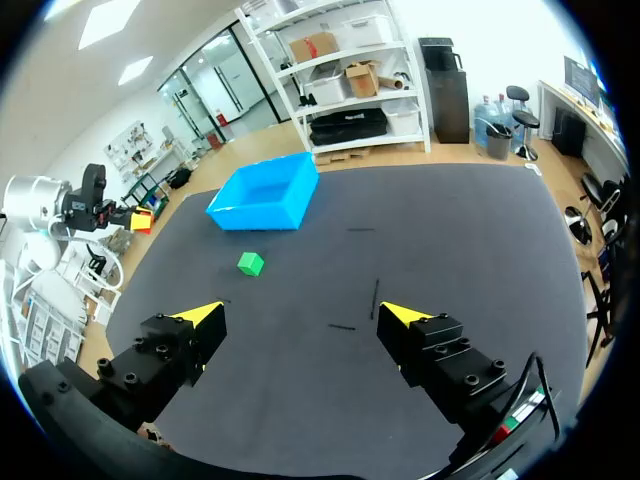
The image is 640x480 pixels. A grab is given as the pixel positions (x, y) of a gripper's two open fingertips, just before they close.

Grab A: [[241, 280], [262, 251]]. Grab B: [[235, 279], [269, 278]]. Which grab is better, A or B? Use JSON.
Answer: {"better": "A", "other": "slips"}

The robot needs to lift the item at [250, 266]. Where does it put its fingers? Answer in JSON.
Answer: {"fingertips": [[245, 282], [261, 252]]}

